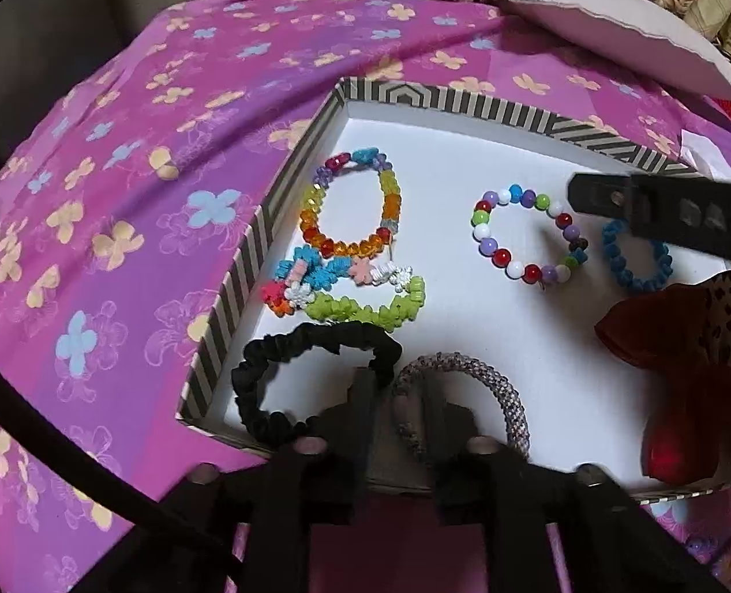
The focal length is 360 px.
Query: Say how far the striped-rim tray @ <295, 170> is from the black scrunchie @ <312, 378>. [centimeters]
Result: 10.7
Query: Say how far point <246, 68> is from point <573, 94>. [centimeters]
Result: 34.5
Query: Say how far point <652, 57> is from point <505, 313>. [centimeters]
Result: 42.7
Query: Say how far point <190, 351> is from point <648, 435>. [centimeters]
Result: 24.0
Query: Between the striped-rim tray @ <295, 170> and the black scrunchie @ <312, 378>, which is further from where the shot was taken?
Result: striped-rim tray
